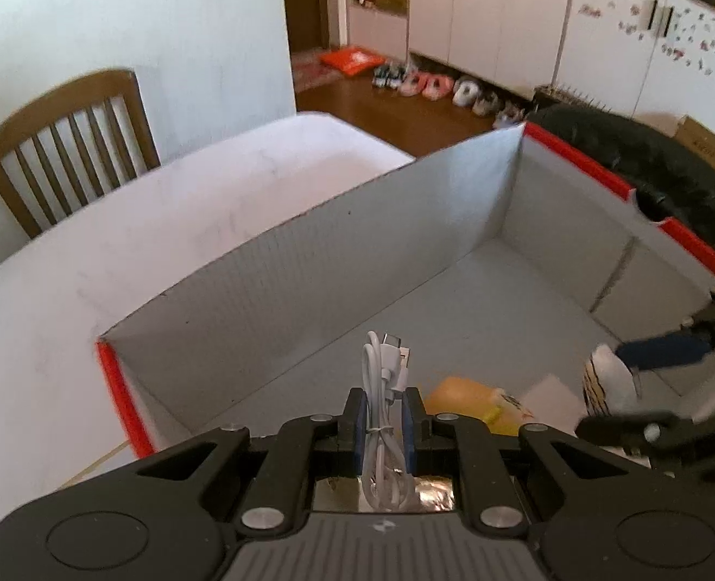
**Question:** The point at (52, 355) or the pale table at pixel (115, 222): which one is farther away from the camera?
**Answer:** pale table at pixel (115, 222)

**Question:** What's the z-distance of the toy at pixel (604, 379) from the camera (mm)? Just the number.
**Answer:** 152

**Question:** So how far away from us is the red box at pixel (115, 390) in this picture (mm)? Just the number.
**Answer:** 136

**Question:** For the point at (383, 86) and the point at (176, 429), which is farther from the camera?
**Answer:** point at (383, 86)

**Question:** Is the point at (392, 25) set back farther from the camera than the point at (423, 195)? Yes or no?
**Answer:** Yes.

